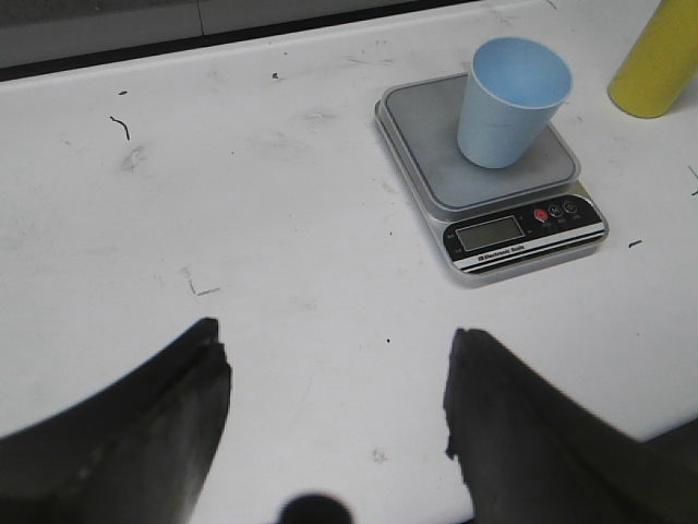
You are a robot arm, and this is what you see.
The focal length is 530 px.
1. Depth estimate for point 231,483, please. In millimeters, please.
Estimated at 343 millimeters.
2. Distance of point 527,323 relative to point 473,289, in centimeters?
They're about 4.8 centimeters apart.
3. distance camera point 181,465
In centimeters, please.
The depth is 9.2 centimeters.
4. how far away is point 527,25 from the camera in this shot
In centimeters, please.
About 62.4 centimeters.
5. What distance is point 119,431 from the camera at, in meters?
Maybe 0.073 meters.
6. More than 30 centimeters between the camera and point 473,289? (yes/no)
Yes.
